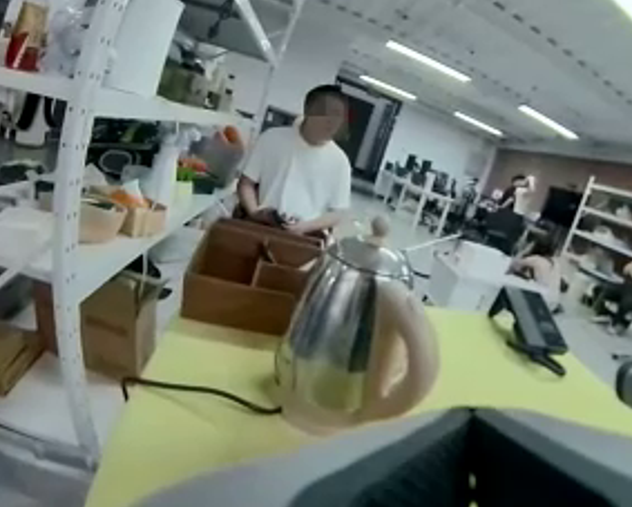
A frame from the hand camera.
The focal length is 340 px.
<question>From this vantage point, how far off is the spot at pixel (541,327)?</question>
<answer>61.4 cm</answer>
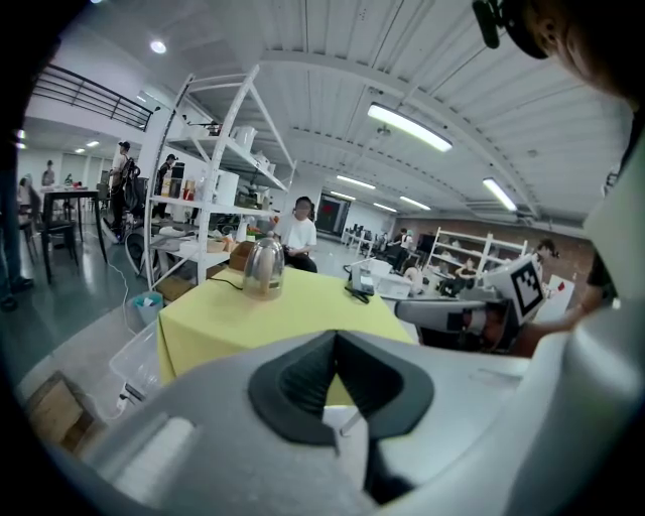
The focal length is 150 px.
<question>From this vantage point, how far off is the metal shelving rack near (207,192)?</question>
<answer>69.6 cm</answer>
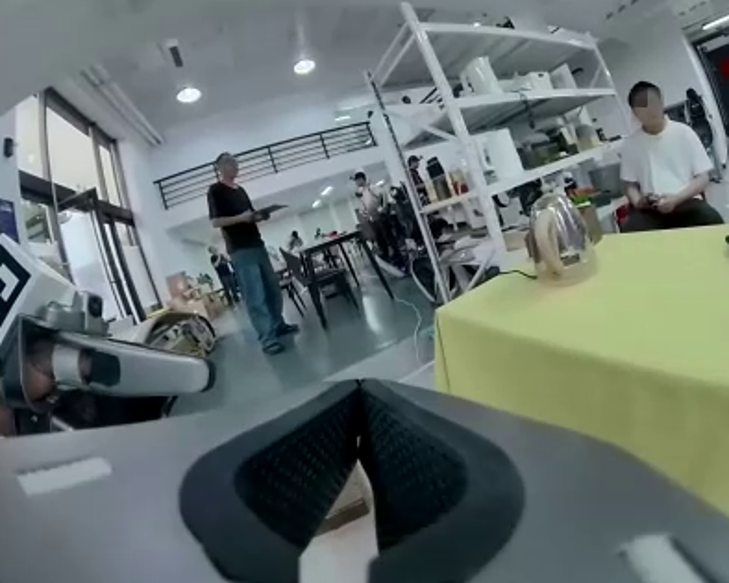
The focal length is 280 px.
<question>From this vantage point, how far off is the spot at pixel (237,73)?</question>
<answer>445.2 cm</answer>
